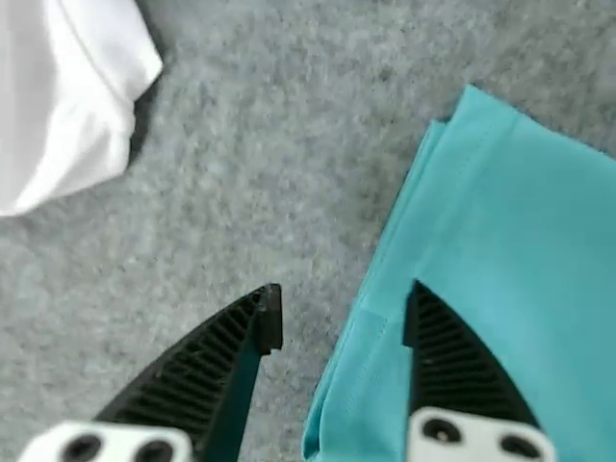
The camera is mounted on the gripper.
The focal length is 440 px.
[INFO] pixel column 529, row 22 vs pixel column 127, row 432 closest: Pixel column 127, row 432.
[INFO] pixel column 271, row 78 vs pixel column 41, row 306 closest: Pixel column 271, row 78.
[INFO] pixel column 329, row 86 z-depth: 13.8 cm.
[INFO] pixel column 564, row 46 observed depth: 13.7 cm.
